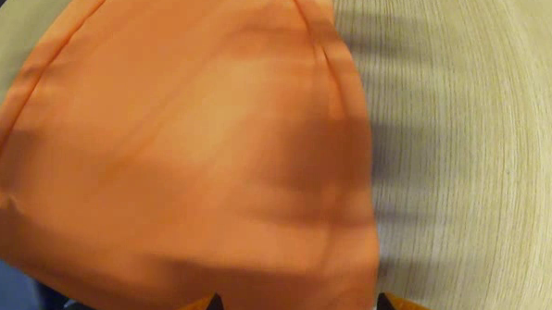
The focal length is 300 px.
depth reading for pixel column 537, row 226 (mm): 132
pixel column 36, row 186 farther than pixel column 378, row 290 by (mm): 35
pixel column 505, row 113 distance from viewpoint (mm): 157
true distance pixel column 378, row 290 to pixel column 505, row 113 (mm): 155
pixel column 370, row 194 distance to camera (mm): 152
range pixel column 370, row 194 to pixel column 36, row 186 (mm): 238
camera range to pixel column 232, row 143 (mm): 165
